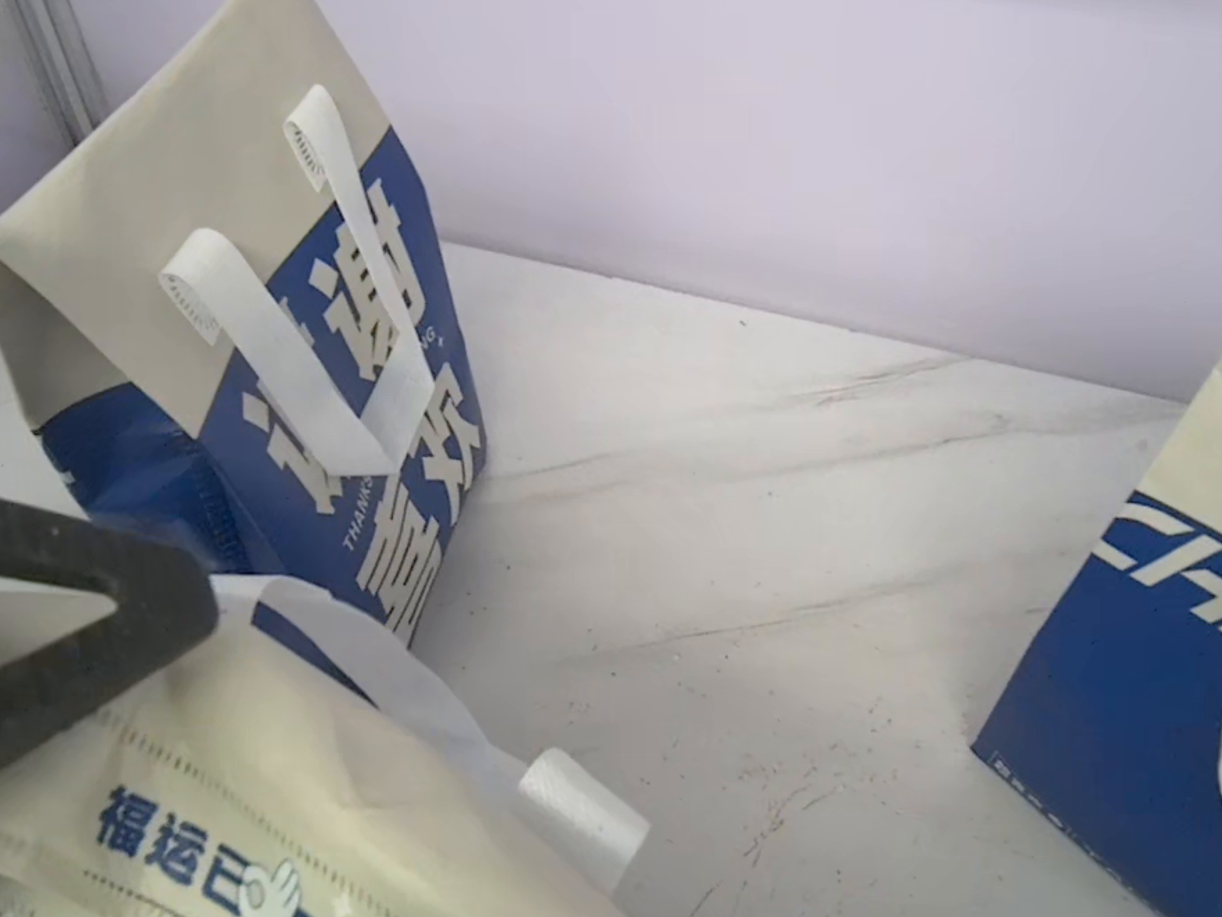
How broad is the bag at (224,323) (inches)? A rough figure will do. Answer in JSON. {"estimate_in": 8}
